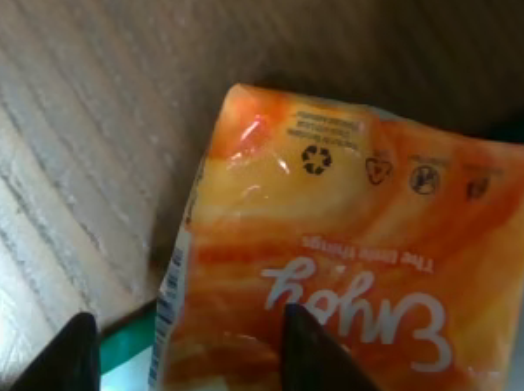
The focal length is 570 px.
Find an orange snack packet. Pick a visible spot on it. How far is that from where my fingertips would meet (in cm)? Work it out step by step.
Where the fingertips would meet: at (178, 361), depth ≈ 9.5 cm
Orange snack packet: at (364, 214), depth ≈ 8.6 cm
Ahead = object depth - fingertip depth = 8.6 - 9.5 = -0.9 cm
Right of the fingertips ≈ 2.8 cm
Down from the fingertips ≈ -2.6 cm
Straight-line distance = sqrt(ahead^2 + right^2 + down^2) = sqrt((-0.9)^2 + 2.8^2 + (-2.6)^2) = 3.9 cm
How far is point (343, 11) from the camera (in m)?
0.115
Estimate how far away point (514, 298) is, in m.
0.083
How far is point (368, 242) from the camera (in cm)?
8.5
